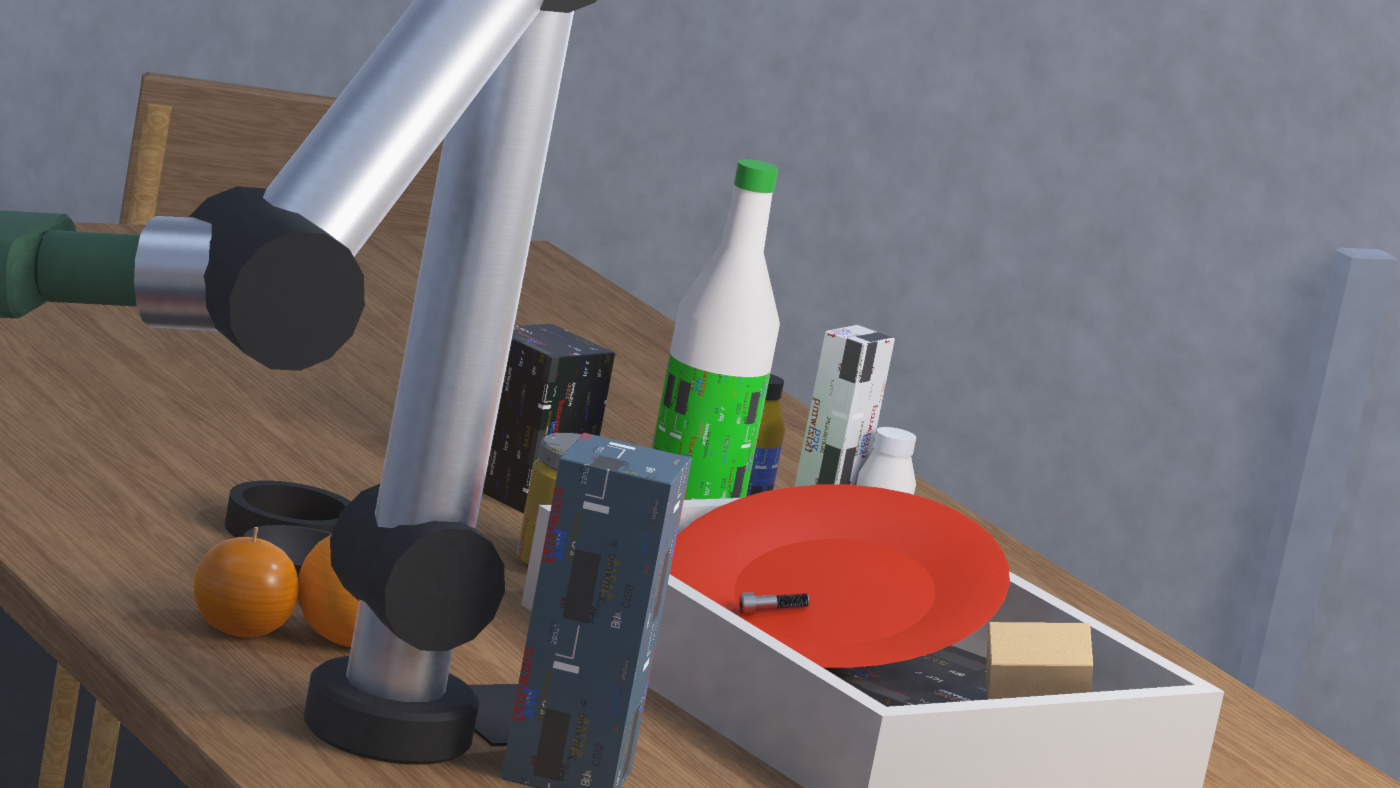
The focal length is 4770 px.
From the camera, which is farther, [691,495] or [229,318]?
[691,495]

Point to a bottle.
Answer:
(724,350)

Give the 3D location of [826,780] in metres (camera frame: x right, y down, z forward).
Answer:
(0.082, 0.252, 3.110)

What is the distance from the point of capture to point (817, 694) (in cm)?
311.6

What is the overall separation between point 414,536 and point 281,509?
0.49 meters

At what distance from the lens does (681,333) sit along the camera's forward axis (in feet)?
11.52

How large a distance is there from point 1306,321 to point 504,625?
294.7 centimetres

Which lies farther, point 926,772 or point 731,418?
point 731,418

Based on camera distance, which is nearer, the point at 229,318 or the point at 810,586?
the point at 229,318

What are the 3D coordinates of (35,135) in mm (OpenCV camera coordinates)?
(-1011, -393, 7260)

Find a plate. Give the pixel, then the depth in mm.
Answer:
[850, 570], 3363 mm

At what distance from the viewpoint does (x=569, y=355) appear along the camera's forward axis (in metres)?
3.57

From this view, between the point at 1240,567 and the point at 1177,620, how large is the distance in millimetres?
121

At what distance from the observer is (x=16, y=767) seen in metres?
5.44

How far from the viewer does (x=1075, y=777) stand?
3.19 meters

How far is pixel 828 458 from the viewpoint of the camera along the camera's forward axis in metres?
3.56

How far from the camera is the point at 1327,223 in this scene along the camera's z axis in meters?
6.09

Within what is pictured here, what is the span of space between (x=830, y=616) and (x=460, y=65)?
633 millimetres

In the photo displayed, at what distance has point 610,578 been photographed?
299.4 cm
